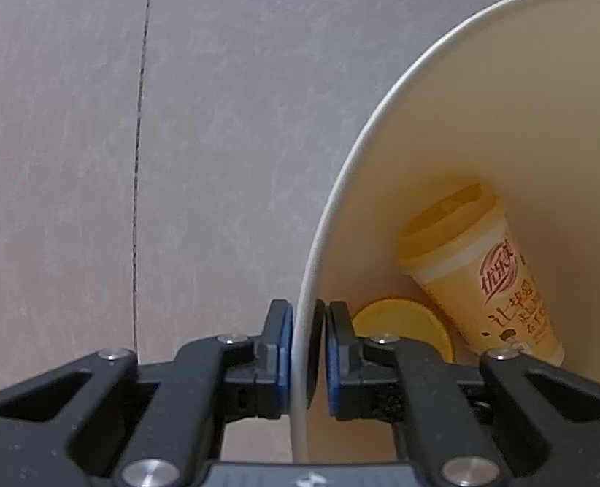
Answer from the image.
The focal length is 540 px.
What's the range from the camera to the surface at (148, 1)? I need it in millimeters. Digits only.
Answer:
397
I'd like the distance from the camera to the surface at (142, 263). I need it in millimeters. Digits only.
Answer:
377
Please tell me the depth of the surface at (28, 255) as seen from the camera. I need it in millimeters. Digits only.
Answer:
376
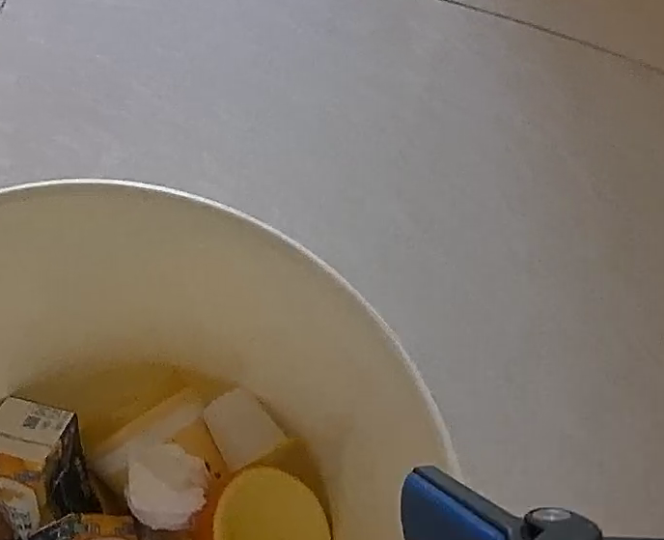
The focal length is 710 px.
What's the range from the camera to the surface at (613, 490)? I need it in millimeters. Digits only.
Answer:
407
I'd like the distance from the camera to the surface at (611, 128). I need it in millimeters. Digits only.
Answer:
482
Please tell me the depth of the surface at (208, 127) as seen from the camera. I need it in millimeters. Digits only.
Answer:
447
